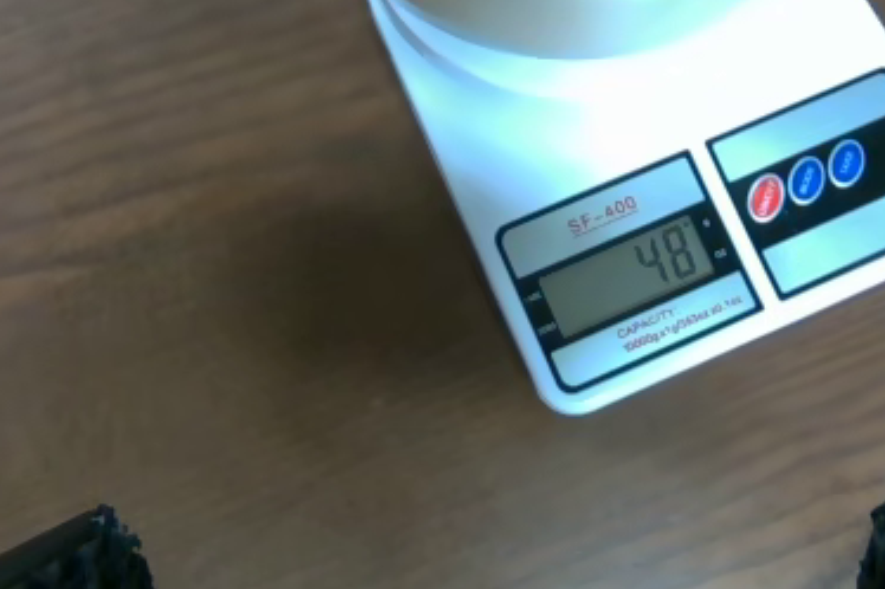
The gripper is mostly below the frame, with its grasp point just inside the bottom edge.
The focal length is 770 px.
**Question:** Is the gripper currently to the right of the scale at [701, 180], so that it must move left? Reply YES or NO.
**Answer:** NO

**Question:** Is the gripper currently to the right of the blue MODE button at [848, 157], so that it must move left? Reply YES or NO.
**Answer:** NO

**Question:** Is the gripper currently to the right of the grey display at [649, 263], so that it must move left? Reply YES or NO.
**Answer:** NO

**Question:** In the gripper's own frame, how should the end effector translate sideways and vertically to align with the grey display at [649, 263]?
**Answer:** right 4.5 cm / down 2.2 cm

